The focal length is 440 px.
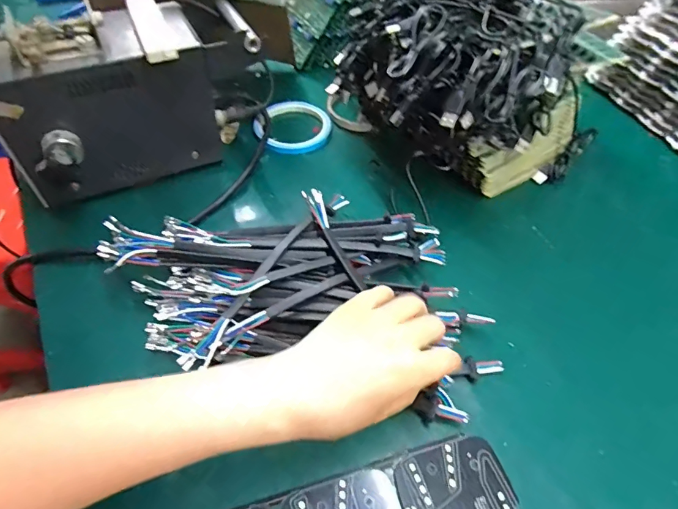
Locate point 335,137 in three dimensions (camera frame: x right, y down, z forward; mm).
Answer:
(-5, -143, 541)

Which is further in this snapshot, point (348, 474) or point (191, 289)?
point (191, 289)

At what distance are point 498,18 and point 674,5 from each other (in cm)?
26.8

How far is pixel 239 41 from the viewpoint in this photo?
16.39 inches

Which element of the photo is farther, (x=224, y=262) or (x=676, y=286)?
(x=676, y=286)

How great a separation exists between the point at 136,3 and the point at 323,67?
11.02 inches

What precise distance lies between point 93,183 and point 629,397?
0.55 metres

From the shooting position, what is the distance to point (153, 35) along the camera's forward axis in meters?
0.39

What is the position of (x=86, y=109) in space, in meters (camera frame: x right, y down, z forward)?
(-0.227, -0.131, 0.397)

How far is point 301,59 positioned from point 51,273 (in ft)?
1.39

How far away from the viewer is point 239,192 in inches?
18.62

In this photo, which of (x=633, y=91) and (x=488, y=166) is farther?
(x=633, y=91)

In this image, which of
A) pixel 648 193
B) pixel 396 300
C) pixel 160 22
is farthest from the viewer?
pixel 648 193

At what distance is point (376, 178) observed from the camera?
49.9cm

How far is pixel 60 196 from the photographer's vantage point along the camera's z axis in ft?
1.45

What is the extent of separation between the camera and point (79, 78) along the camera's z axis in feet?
1.24

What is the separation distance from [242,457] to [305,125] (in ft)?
1.41

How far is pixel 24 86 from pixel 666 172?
0.69 m

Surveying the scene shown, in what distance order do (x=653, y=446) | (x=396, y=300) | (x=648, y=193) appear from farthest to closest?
1. (x=648, y=193)
2. (x=653, y=446)
3. (x=396, y=300)

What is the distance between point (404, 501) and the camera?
0.981ft

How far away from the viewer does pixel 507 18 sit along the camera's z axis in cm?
40.3

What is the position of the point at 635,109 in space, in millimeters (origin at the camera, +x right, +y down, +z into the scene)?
(383, -187, 571)

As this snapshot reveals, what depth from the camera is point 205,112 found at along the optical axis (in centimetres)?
45.3
